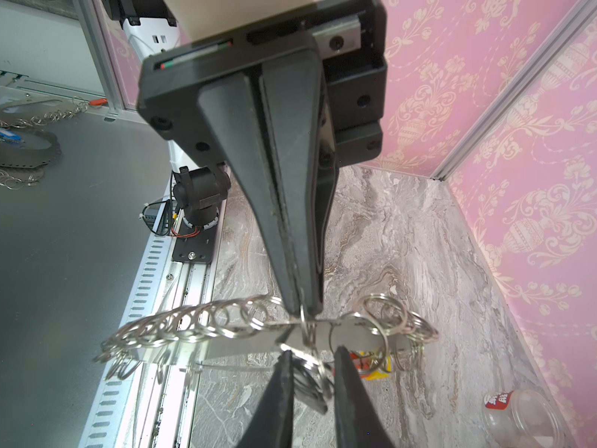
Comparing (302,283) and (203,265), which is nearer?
(302,283)

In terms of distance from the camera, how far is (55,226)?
1.564 ft

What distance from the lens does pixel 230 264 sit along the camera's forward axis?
0.514 metres

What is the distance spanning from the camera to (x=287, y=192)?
83 mm

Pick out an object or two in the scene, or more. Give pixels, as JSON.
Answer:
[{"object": "dark metal key", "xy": [308, 387]}]

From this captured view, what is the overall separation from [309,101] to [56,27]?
0.836 meters

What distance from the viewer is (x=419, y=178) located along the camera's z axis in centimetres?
82.7

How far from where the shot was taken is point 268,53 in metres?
0.087

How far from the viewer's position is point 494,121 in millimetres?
716

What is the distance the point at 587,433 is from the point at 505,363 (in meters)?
0.170

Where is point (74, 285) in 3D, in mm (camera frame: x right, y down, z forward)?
(-362, 93, 434)

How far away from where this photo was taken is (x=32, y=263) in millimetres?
438

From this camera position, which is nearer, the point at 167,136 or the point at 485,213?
the point at 167,136

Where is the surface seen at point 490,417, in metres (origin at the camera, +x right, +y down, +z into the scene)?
(0.360, 0.339, 0.457)

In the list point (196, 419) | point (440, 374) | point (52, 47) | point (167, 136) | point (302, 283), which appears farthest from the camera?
point (52, 47)

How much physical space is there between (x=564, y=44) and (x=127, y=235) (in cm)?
105.8

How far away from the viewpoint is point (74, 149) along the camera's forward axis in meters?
0.574

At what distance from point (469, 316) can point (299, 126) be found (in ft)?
2.240
